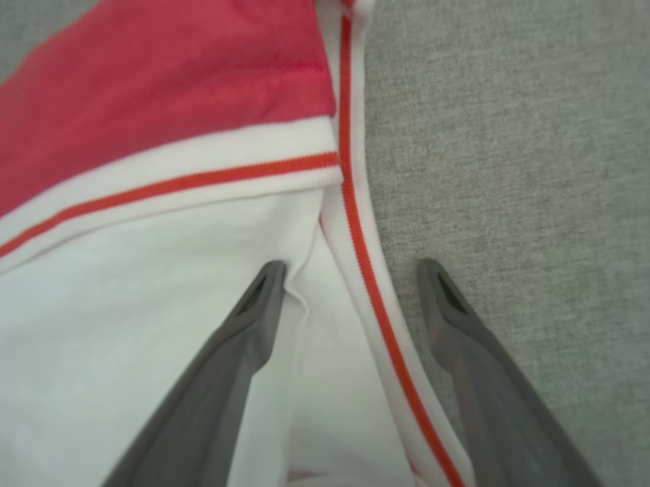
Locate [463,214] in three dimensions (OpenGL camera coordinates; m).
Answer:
(0.040, 0.008, -0.096)

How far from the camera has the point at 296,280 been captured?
101 mm

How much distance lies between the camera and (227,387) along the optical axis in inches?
2.70

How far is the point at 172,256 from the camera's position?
10.7 cm

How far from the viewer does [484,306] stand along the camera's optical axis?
9.4cm

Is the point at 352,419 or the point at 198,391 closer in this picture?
the point at 198,391

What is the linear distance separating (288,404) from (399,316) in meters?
0.04

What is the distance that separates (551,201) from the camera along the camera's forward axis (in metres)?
0.09

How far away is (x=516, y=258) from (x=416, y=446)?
0.201 ft

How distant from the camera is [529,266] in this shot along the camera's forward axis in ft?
0.30

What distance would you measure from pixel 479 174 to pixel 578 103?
36mm

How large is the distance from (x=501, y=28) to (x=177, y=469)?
0.449ft

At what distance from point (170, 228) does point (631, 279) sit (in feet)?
0.45

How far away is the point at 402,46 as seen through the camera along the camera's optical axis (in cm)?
10.3

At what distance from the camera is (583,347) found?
8.9 cm

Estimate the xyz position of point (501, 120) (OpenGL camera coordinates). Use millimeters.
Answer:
(52, 36, -96)

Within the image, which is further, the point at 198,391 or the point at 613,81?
the point at 613,81

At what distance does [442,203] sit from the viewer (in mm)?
97

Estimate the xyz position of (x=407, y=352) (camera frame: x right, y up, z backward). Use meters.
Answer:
(0.024, -0.032, -0.096)

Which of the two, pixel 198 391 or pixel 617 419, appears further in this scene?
pixel 617 419

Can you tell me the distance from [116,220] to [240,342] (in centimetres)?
6.5
